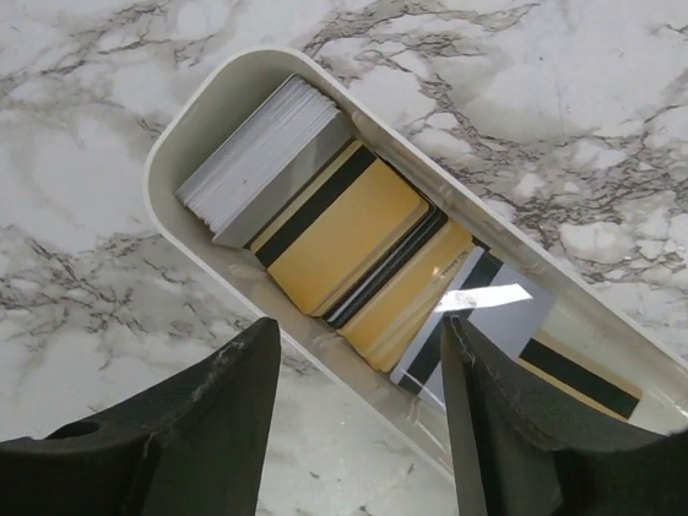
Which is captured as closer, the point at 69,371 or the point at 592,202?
the point at 592,202

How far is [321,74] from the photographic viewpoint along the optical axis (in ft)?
0.79

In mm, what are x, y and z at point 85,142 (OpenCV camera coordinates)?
(-160, -72, 344)

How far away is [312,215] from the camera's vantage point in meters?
0.29

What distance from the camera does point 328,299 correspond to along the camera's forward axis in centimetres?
28.4

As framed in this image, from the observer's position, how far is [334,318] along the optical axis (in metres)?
0.29

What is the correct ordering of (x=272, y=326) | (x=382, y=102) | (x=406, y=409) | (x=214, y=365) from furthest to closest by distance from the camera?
(x=382, y=102)
(x=406, y=409)
(x=272, y=326)
(x=214, y=365)

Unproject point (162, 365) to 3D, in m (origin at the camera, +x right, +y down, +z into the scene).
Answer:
(-0.107, 0.064, 0.326)

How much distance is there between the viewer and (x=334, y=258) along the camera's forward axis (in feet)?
0.92

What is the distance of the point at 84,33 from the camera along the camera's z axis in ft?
1.15

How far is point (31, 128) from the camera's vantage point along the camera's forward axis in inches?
13.85

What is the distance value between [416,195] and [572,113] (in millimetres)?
103

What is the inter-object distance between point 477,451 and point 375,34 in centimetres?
27.3

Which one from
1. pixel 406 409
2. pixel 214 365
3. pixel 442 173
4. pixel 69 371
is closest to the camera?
pixel 214 365

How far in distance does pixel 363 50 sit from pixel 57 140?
200mm

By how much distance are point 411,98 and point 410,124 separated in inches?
0.60

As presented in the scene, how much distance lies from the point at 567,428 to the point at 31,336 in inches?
13.92

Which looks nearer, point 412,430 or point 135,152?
point 412,430

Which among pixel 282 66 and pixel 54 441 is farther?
pixel 282 66

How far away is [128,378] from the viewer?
33.0cm

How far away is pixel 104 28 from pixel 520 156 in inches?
10.61

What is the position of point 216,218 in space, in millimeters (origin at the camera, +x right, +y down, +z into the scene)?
(-61, -19, 262)

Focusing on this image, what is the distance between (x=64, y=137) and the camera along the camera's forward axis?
1.139 feet
